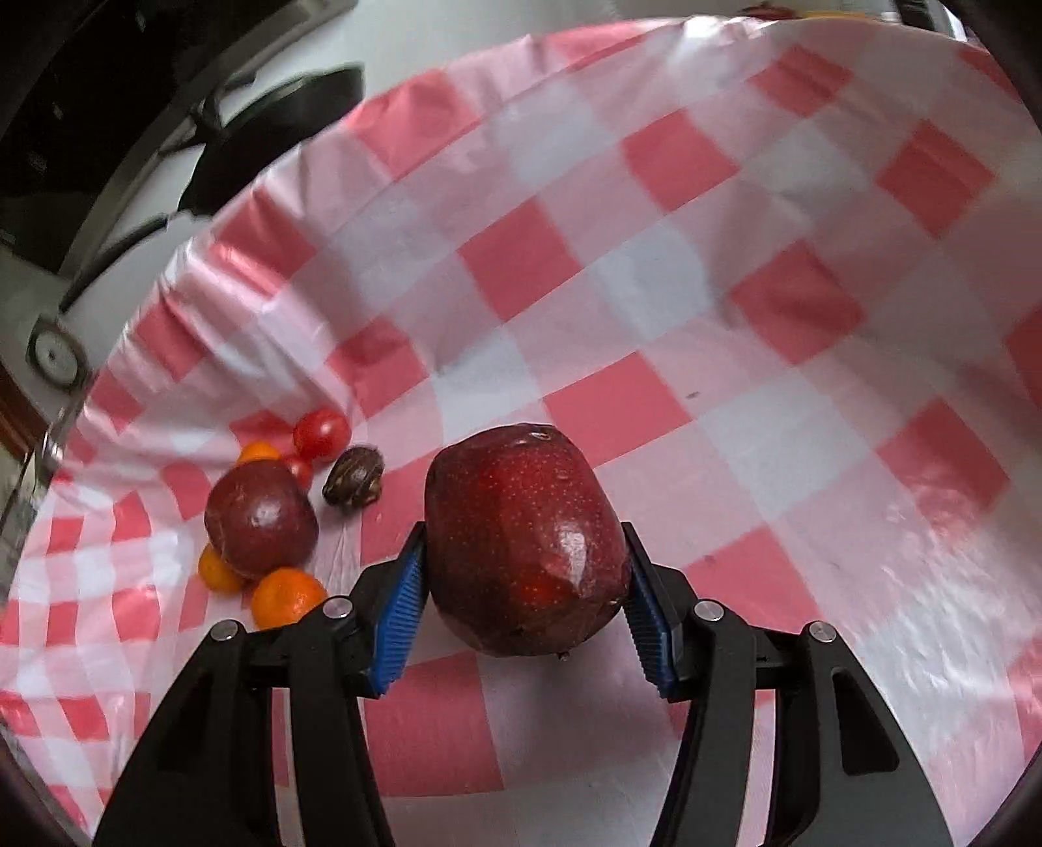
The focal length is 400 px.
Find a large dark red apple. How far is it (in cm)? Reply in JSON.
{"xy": [524, 544], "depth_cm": 8.0}
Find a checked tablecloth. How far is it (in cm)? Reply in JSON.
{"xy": [748, 339], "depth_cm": 17.1}
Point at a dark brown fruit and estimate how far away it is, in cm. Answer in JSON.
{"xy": [353, 484], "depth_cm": 18.6}
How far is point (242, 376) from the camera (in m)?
0.21
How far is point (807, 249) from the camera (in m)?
0.15
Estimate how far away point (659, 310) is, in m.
0.20
